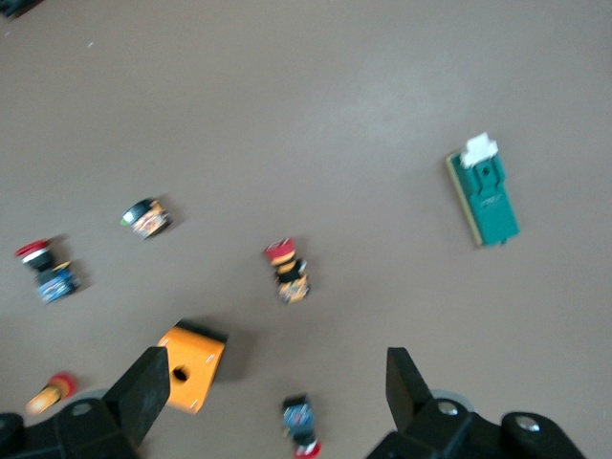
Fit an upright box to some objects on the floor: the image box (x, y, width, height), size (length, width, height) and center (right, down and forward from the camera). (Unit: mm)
small toy figure: [447, 133, 72, 113], [128, 50, 53], [211, -44, 440] mm
small toy figure: [120, 198, 52, 41], [59, 44, 28], [-205, -10, 473] mm
small toy figure: [15, 239, 65, 64], [79, 43, 30], [-334, 52, 485] mm

